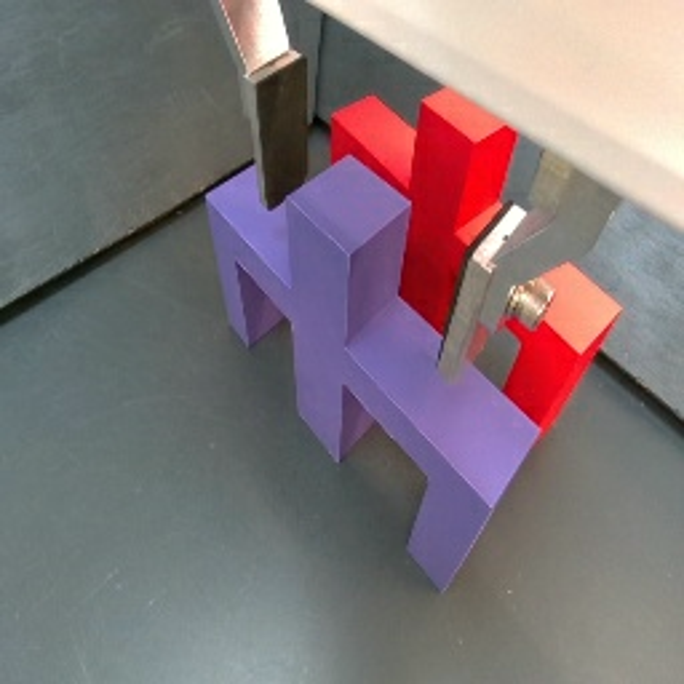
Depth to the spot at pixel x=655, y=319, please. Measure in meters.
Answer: 0.219m
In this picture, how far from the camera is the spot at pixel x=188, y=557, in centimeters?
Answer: 18.1cm
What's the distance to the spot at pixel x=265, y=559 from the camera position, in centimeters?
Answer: 18.1cm
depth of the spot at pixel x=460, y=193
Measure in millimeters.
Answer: 173mm
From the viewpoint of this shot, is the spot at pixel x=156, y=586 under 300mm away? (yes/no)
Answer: Yes
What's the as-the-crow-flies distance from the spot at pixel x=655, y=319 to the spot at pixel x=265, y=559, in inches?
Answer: 8.6in
